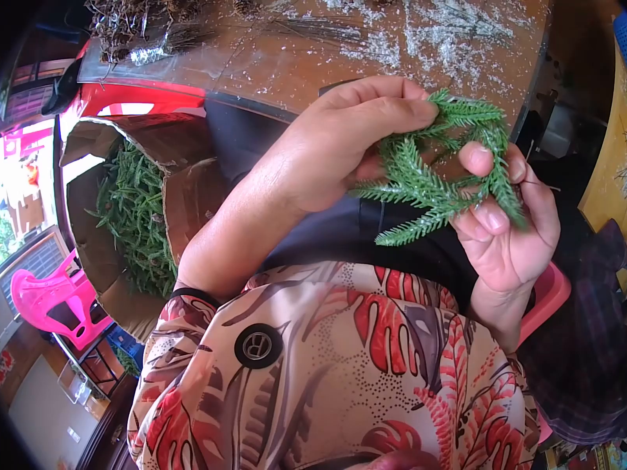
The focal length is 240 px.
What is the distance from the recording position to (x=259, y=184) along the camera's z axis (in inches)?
5.85

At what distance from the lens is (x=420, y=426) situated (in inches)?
5.03

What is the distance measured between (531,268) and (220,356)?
9.47 inches

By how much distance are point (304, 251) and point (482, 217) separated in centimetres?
22.6

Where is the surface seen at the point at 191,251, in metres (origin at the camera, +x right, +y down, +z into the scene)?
(-0.128, 0.016, 0.230)

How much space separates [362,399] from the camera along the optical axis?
0.489ft

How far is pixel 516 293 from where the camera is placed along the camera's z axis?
0.485 feet

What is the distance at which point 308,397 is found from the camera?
0.142 m

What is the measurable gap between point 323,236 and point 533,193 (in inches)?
9.31

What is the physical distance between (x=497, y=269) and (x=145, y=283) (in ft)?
3.237

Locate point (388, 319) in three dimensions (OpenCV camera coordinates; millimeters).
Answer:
(63, 73, 191)

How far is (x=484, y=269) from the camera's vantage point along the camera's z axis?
148mm

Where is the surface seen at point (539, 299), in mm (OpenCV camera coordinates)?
(477, 135, 328)

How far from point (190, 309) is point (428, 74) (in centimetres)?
32.9

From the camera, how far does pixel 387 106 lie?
10.5 cm

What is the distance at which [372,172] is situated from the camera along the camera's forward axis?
144 millimetres

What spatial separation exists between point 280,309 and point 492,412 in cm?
21.9

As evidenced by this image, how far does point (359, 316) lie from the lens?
192 mm
